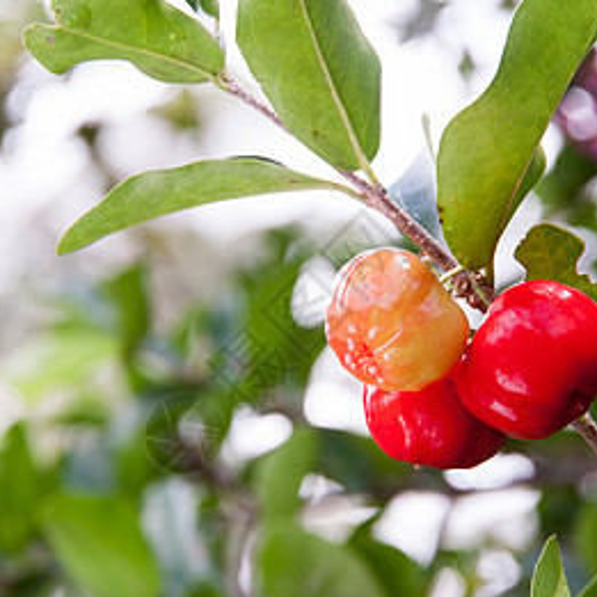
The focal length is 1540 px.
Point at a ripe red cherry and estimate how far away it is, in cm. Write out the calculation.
Pixel: (536, 360)
Endpoints: (483, 419), (588, 298)
Span in the image = sqrt((588 - 483)^2 + (419 - 298)^2) = 160 px
Actual span ≈ 2.1 cm
Distance from the camera = focal length * actual span / span in the image = 1540 * 2.1 / 160 = 20.2 cm
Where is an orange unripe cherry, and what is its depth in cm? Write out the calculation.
Pixel: (394, 321)
Endpoints: (348, 264), (440, 378)
Span in the image = sqrt((440 - 348)^2 + (378 - 264)^2) = 146 px
Actual span ≈ 1.9 cm
Distance from the camera = focal length * actual span / span in the image = 1540 * 1.9 / 146 = 20.0 cm
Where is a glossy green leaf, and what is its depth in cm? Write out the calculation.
Pixel: (184, 193)
Endpoints: (62, 236), (341, 186)
Span in the image = sqrt((341 - 62)^2 + (236 - 186)^2) = 283 px
Actual span ≈ 3.9 cm
Distance from the camera = focal length * actual span / span in the image = 1540 * 3.9 / 283 = 21.2 cm
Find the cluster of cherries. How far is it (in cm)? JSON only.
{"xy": [458, 369], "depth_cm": 20.7}
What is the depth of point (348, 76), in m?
0.21
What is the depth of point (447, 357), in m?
0.20
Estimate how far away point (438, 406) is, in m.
0.21
